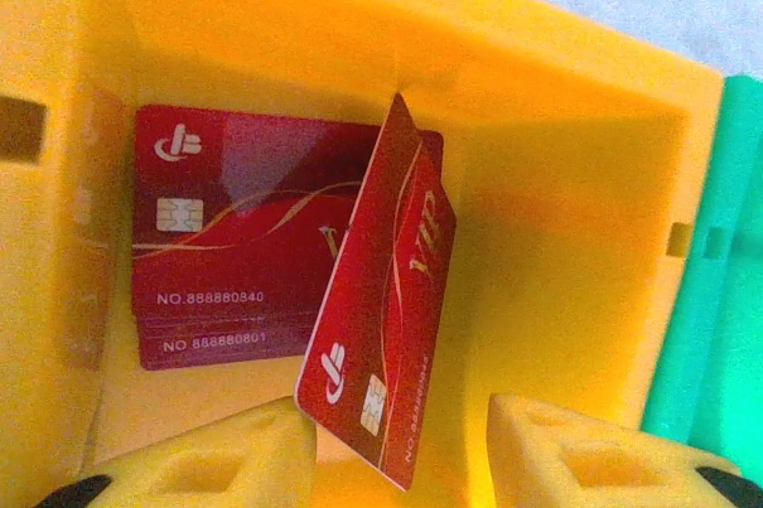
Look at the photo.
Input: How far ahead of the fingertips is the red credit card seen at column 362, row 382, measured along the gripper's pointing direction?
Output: 1.3 centimeters forward.
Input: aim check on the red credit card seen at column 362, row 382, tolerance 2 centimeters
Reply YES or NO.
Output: YES
